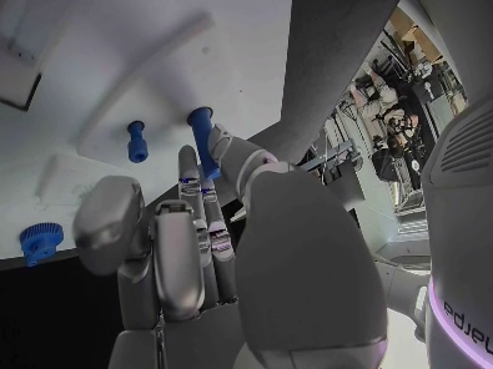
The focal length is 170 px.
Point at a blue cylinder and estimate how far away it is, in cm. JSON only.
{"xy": [136, 148], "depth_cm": 9.2}
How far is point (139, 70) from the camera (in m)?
0.069
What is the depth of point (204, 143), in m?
0.120
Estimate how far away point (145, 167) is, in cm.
15.2
